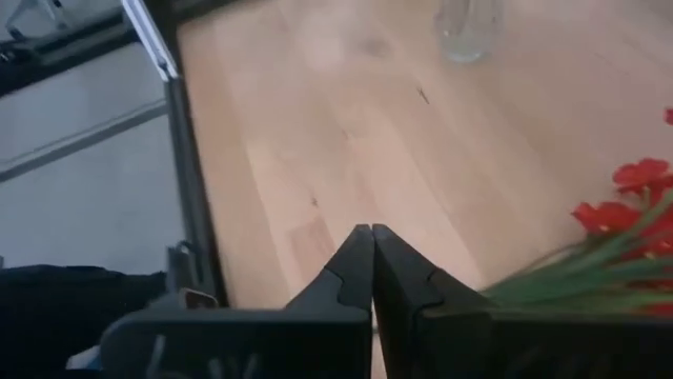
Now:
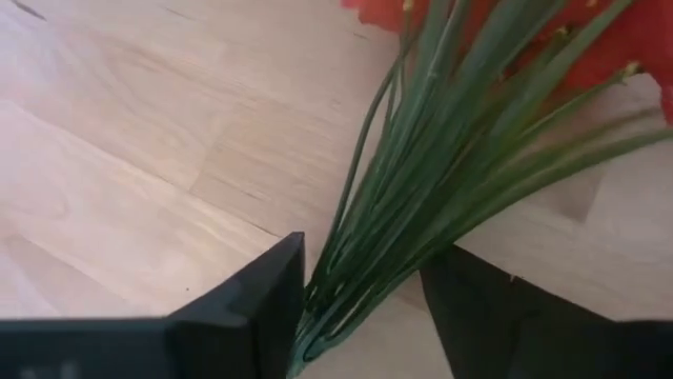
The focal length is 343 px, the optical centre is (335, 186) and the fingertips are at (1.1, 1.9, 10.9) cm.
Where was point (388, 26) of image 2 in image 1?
[585, 225]
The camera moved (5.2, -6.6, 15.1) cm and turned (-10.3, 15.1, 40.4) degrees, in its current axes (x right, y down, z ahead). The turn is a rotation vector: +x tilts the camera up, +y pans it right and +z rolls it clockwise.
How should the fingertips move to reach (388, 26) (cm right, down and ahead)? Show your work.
In image 1: (585, 225)
Lens distortion: too large to triangulate
Depth ≈ 12.3 cm
Right of the camera = (x − centre x) × depth ÷ focal length = (388 − 335) × 12.3 ÷ 343 = 1.9 cm
Down from the camera = (y − centre y) × depth ÷ focal length = (26 − 186) × 12.3 ÷ 343 = -5.7 cm
From the fingertips = (right, down, depth) − fingertips = (1.9, -5.7, 12.3) − (1.1, 1.9, 10.9) = (0.8, -7.6, 1.4) cm
Between the fingers? no
